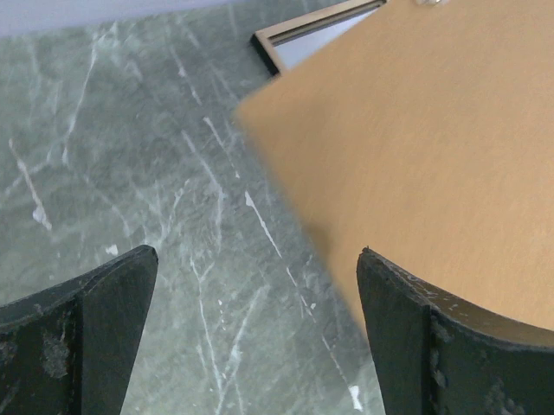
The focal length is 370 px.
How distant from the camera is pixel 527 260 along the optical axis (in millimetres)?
239

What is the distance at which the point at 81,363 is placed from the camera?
89 mm

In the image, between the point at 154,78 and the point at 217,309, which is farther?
the point at 154,78

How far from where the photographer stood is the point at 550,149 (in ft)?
0.768

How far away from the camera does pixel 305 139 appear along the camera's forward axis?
0.493 feet

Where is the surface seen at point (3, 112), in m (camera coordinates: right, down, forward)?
(-0.294, -0.102, 0.393)

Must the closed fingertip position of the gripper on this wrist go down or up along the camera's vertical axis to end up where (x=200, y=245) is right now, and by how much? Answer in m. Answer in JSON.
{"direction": "down", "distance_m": 0.028}

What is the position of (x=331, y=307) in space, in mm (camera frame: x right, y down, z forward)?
(75, 136, 510)

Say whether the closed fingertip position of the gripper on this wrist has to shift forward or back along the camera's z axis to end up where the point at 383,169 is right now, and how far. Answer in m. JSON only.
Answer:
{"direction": "forward", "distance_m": 0.019}

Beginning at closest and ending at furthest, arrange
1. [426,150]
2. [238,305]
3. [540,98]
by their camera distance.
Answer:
[426,150], [540,98], [238,305]

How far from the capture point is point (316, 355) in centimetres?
48.2

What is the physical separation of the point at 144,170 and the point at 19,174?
0.417 ft

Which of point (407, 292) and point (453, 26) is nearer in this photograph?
point (407, 292)

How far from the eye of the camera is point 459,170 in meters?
0.191

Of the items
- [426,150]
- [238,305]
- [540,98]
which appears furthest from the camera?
[238,305]

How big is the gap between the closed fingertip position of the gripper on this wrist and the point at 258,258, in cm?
33.5

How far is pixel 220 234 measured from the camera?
0.466m

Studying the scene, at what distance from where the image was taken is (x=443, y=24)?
0.177 meters

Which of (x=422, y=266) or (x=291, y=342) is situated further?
(x=291, y=342)

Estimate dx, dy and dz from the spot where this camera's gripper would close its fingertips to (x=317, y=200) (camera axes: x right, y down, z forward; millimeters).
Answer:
(26, -21, 8)

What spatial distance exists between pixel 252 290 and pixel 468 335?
0.412 meters

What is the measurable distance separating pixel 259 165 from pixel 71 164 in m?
0.230

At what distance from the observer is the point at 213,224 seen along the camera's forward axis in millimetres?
465

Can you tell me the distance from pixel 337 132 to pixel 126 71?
403mm

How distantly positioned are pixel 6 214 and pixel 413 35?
0.401 meters

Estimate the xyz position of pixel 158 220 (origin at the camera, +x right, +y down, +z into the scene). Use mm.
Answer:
(-139, 16, 436)

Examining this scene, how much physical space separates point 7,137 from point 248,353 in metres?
0.359
